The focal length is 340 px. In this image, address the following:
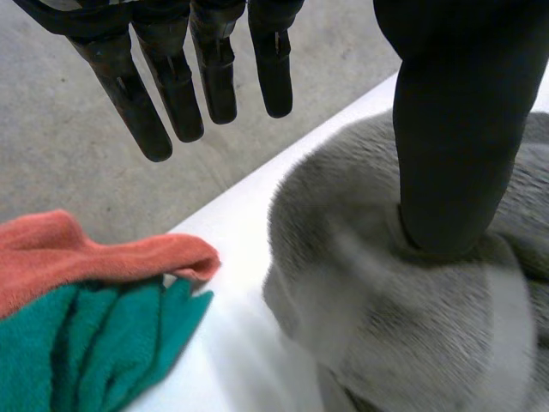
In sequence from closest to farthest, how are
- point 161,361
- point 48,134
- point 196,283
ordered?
point 161,361 → point 196,283 → point 48,134

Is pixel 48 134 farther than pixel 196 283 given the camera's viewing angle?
Yes

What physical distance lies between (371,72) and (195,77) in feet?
1.47

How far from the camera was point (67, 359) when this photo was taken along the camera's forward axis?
10.33 inches

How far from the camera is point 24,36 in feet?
1.73

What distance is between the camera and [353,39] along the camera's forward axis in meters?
0.80

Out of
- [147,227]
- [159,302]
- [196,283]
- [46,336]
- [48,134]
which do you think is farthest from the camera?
[147,227]

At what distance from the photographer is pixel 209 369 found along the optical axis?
282 mm

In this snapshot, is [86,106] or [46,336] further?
[86,106]

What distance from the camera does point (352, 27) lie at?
0.80 meters

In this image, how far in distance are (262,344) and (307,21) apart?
2.316 feet

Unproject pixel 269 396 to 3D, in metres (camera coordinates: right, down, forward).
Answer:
(-0.004, 0.131, 0.234)

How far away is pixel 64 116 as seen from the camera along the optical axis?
1.862ft

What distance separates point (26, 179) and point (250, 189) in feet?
1.25

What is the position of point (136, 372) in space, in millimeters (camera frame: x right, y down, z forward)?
(-113, 134, 274)

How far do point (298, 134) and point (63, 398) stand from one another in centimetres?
64.8

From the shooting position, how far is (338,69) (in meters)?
0.80

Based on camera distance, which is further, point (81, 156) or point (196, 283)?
point (81, 156)

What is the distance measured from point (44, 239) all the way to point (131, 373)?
0.600 ft

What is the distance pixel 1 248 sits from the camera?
320 mm

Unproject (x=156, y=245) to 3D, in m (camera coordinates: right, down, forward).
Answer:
(-0.140, 0.044, 0.397)

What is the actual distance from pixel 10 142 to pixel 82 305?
405 mm

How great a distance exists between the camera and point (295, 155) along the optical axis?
0.69 m
